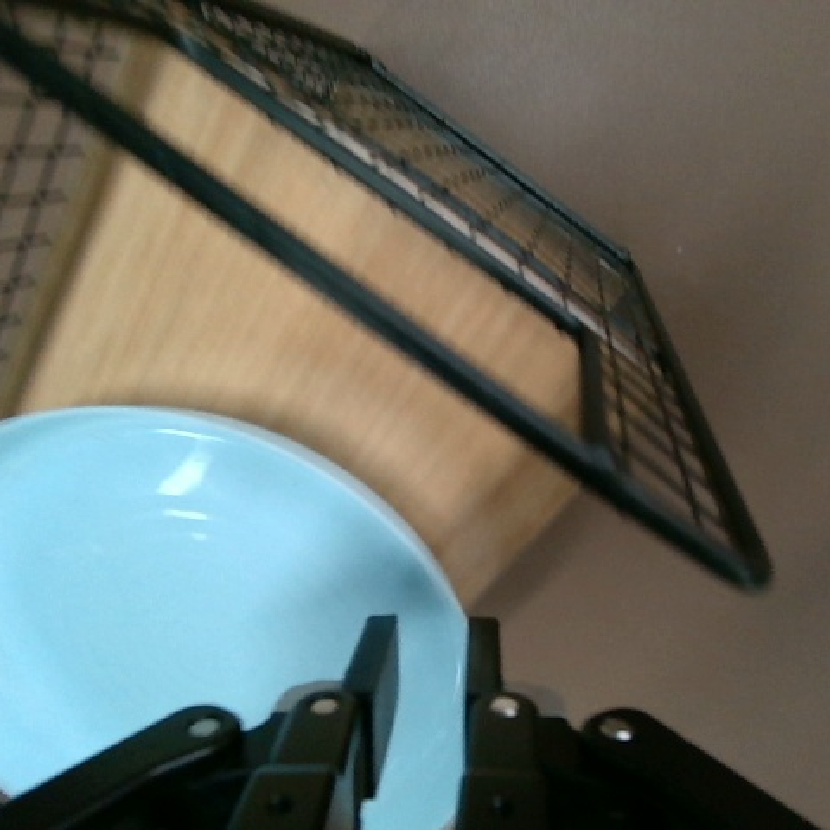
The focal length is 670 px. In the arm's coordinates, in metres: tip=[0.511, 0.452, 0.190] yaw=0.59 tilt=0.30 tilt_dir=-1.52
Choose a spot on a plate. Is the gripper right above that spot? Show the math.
Plate: pixel (134, 562)
Going straight down, the gripper lands at: (450, 616)
Offset right in the image ≈ -0.090 m
Offset up in the image ≈ 0.009 m
Image right, in the arm's axes = (cos(yaw), sin(yaw)) = (cos(0.59), sin(0.59)) = (0.831, 0.556)
Image up, in the arm's axes = (-sin(yaw), cos(yaw)) = (-0.556, 0.831)
Move = offset right × image right + offset up × image up = -0.090 × (0.831, 0.556) + 0.009 × (-0.556, 0.831) = (-0.080, -0.043) m
Goal = tip + move = (0.511, 0.452) + (-0.080, -0.043) = (0.431, 0.409) m
Distance to move = √((-0.080)² + (-0.043)²) = 0.091 m
Lined up (within 0.02 m)? 0.091 ≥ 0.02, so no
